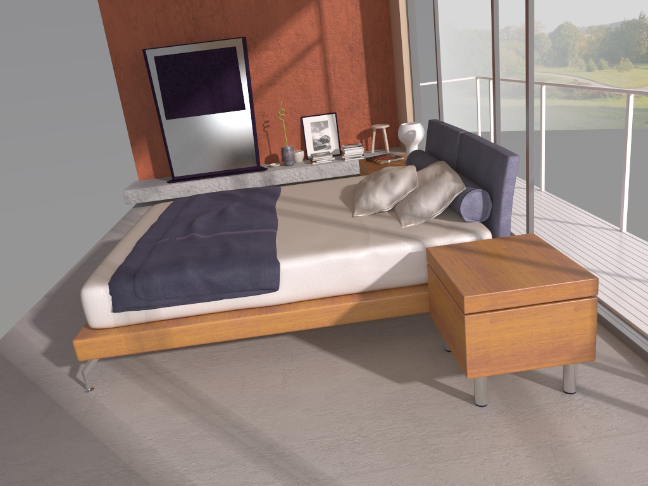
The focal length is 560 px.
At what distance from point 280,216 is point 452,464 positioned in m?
2.03

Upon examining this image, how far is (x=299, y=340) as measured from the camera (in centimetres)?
327

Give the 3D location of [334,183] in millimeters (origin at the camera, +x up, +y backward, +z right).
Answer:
(480, -4501, 84)

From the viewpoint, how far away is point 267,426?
254 centimetres

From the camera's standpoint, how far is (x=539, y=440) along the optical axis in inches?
88.4

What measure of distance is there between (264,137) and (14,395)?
4890 mm

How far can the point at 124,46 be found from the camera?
6870 millimetres

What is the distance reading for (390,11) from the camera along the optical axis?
22.7 feet

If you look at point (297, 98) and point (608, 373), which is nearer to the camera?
point (608, 373)

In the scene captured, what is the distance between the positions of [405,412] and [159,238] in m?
1.89

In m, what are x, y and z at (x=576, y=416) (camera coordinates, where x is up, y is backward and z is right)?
(-0.73, -2.36, 1.06)

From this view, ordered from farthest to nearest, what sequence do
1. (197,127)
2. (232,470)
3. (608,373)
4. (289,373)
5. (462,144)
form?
(197,127)
(462,144)
(289,373)
(608,373)
(232,470)

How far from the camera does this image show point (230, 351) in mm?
3244

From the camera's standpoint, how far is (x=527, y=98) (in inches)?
144

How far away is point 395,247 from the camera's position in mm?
2960

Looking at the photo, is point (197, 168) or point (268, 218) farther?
point (197, 168)

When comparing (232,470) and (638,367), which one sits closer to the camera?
(232,470)

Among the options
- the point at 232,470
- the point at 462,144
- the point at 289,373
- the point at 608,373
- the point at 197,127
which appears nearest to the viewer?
the point at 232,470

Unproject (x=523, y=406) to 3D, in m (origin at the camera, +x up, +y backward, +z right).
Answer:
(-0.72, -2.46, 0.87)

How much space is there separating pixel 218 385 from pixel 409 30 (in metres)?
5.03

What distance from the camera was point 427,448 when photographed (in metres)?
2.28

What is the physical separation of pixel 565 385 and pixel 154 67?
5.78 metres

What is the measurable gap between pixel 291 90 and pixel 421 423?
5.53m
